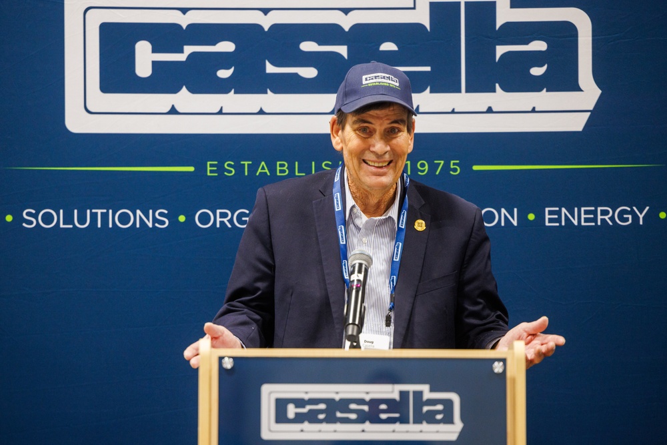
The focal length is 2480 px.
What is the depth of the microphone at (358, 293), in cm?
490.0
